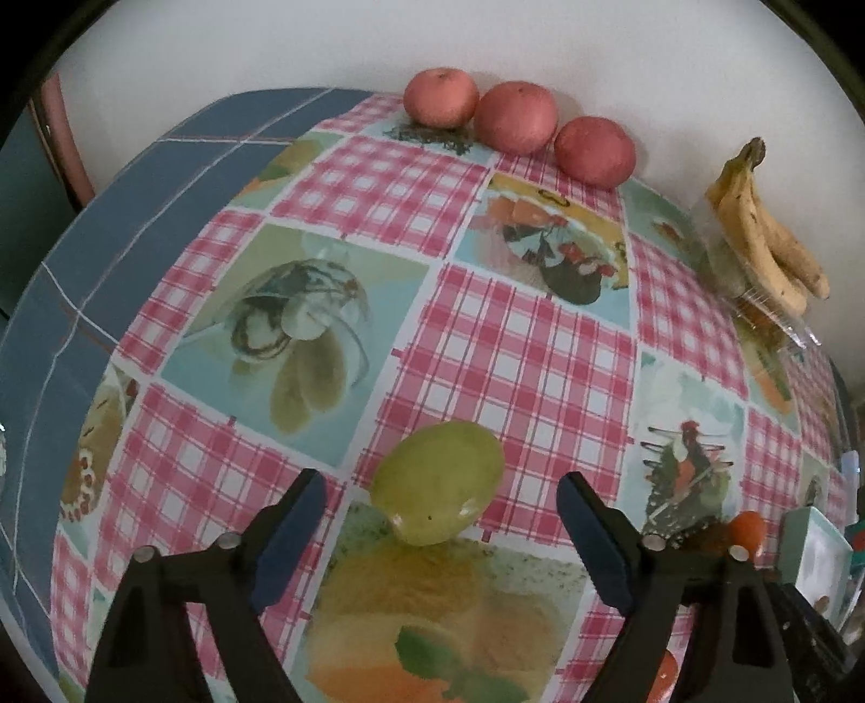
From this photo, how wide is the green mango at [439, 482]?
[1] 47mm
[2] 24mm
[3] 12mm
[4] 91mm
1

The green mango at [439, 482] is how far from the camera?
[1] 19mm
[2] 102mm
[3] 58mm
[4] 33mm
2

